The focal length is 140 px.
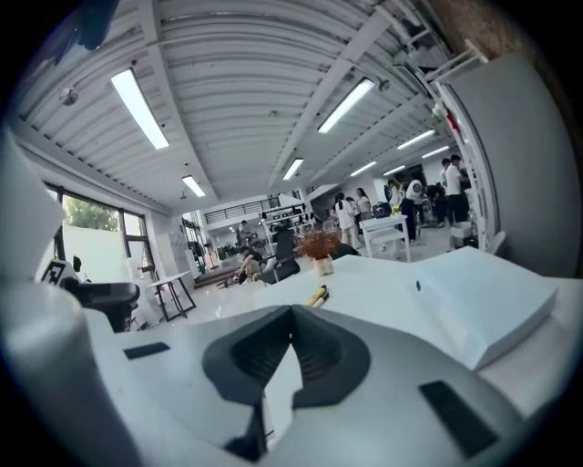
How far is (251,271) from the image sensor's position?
334.5 cm

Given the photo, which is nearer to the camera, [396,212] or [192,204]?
[396,212]

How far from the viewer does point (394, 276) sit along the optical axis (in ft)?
1.40

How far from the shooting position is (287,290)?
60.9cm

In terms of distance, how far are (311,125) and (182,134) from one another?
235.4 centimetres

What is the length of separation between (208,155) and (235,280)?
10.135 ft

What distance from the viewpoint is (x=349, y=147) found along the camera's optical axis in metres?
3.50

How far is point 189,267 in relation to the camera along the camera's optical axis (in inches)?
153.85

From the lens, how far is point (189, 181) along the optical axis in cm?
239.2

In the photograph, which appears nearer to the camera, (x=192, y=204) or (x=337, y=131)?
(x=337, y=131)

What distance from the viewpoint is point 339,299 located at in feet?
1.39

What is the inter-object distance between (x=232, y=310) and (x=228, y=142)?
306.5 cm

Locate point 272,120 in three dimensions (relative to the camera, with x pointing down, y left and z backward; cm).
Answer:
(-207.0, 36.2, -204.0)

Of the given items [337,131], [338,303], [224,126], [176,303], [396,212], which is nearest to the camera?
[338,303]

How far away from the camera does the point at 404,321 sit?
231 millimetres

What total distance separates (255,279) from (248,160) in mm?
2974

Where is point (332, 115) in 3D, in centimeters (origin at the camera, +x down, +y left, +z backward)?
(-189.9, -62.3, -171.6)

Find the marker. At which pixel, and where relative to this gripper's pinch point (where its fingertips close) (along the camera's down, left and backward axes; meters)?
(316,296), offset (0.156, -0.088, -0.348)
